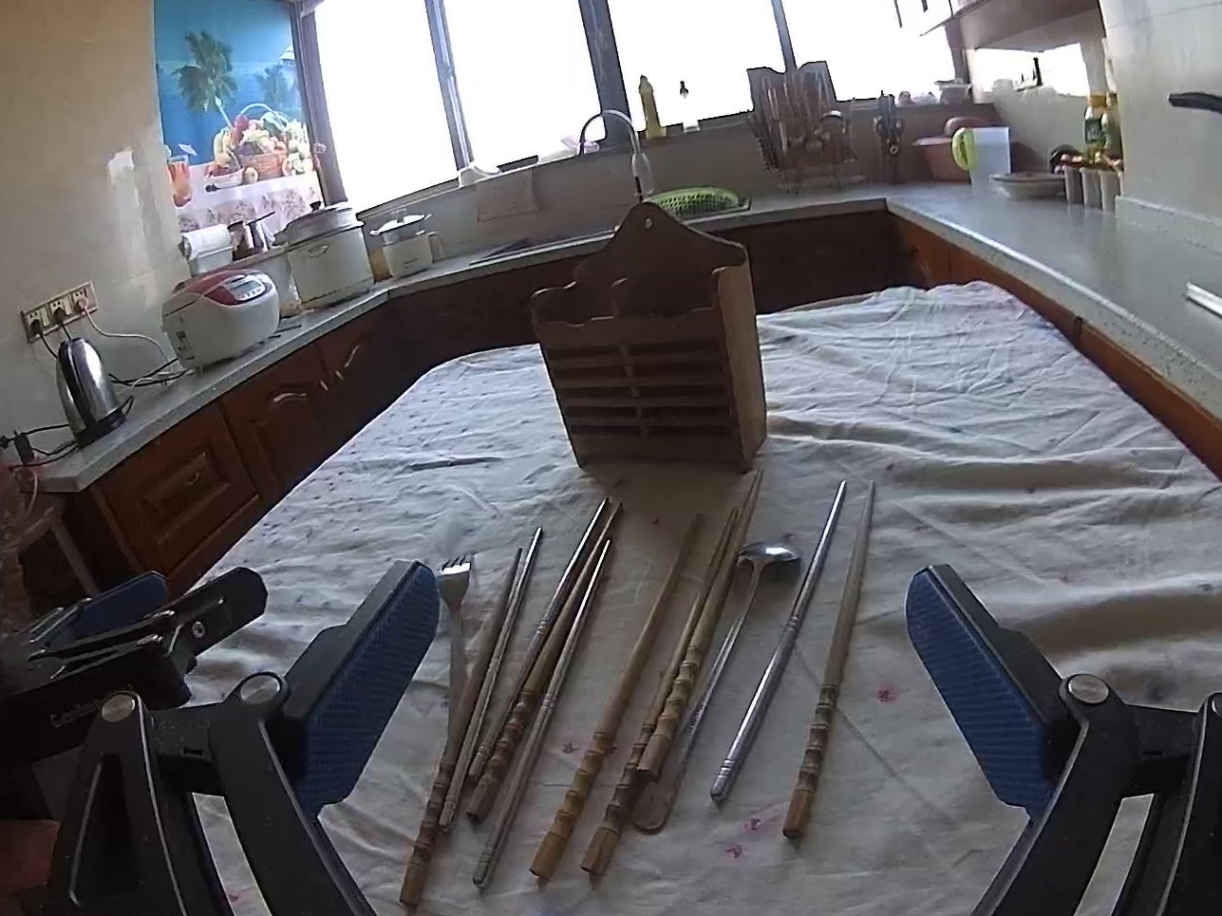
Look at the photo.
Can you tell how far the metal spoon seen at [760, 554] is from the camera? Give it in inches.
=> about 11 inches
How broad is the slatted wooden utensil holder seen at [648, 341]? Give it in inches.
=> about 6 inches
Which sits closer to the camera, the slatted wooden utensil holder seen at [648, 341] or the metal fork seen at [454, 576], in this frame?
=> the metal fork
